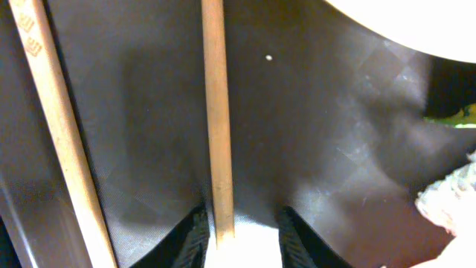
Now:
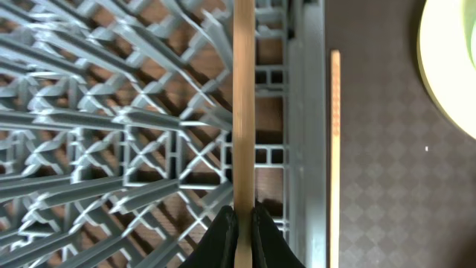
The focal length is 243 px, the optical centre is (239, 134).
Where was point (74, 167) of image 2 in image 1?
out of view
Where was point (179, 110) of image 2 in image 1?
out of view
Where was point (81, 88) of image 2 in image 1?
out of view
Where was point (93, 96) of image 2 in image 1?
out of view
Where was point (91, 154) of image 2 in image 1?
out of view
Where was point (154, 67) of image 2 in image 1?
out of view
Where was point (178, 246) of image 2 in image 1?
out of view
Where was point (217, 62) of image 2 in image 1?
out of view
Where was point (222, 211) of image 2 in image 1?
on the gripper
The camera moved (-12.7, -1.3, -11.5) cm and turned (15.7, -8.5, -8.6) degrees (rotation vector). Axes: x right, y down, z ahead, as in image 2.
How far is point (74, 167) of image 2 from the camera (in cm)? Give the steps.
In image 1: out of view, so can't triangulate
Estimated depth ≈ 23.1 cm
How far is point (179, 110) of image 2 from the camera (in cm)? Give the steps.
In image 1: out of view, so can't triangulate
Estimated depth ≈ 22.5 cm
